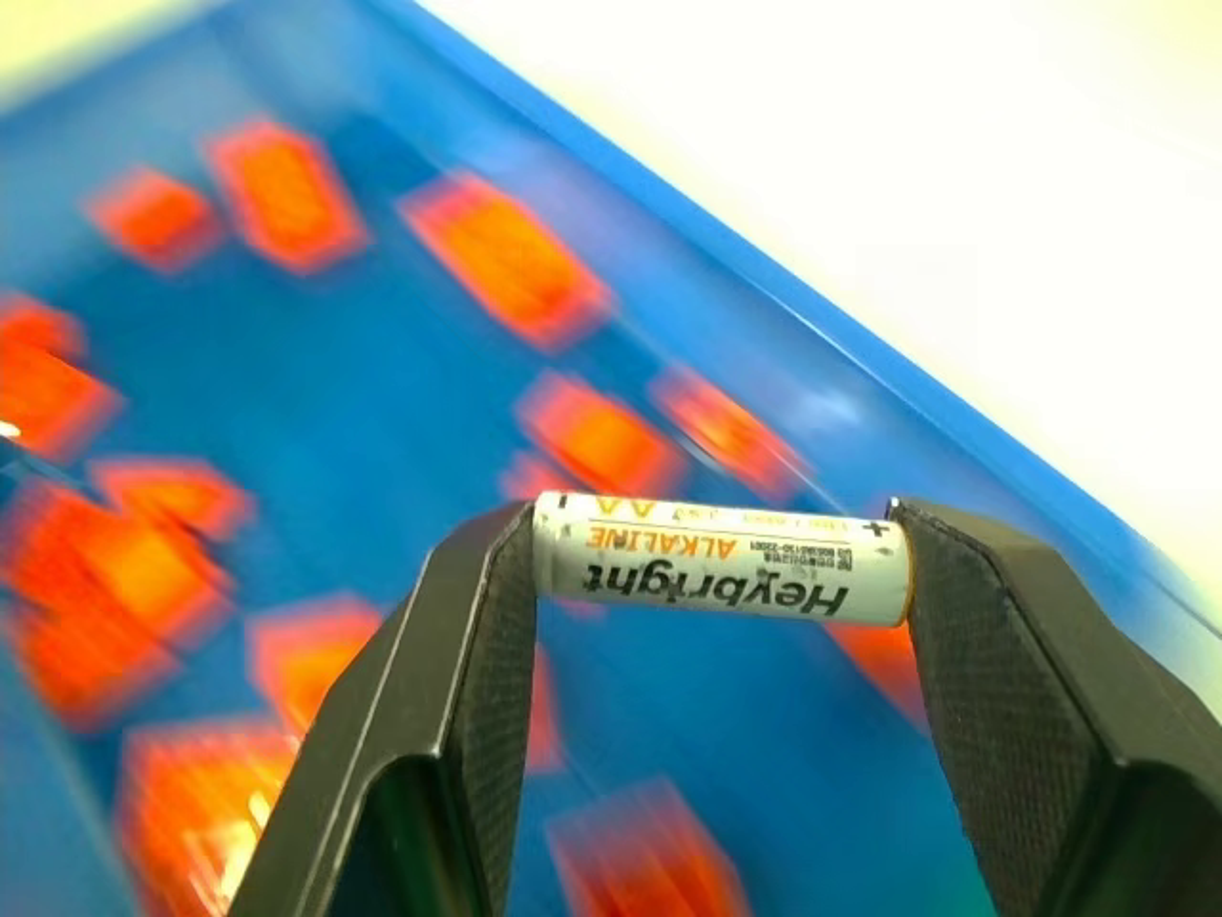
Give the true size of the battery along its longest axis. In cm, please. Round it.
Around 5 cm
